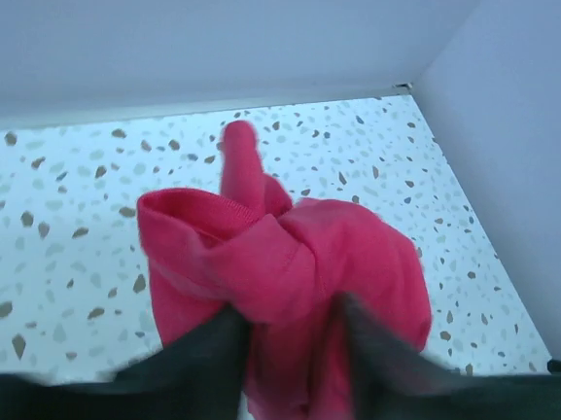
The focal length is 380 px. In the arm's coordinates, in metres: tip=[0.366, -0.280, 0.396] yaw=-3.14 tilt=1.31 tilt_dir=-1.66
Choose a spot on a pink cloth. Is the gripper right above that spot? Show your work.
Pink cloth: at (293, 251)
Spot straight below the gripper: (296, 297)
Error right in the picture ≈ -0.010 m
Error up in the picture ≈ 0.007 m
Picture right, in the arm's axes = (cos(yaw), sin(yaw)) = (cos(-3.14), sin(-3.14)) = (-1.000, -0.002)
Picture up, in the arm's axes = (-sin(yaw), cos(yaw)) = (0.002, -1.000)
Move = error right × picture right + error up × picture up = -0.010 × (-1.000, -0.002) + 0.007 × (0.002, -1.000) = (0.010, -0.007) m
Goal = tip + move = (0.366, -0.280) + (0.010, -0.007) = (0.376, -0.287) m
Distance to move = √(0.010² + (-0.007)²) = 0.012 m
Lined up (within 0.02 m)? 0.012 < 0.02, so yes
